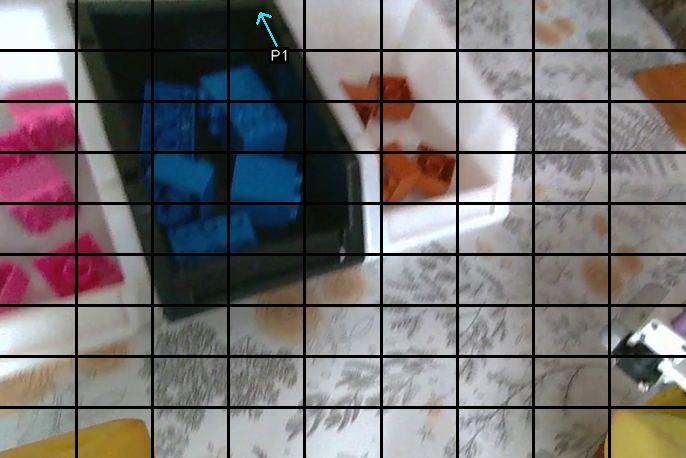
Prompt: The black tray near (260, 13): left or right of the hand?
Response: left

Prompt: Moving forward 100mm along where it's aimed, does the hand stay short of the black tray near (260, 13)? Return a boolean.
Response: True

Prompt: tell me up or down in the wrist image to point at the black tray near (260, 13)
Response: up

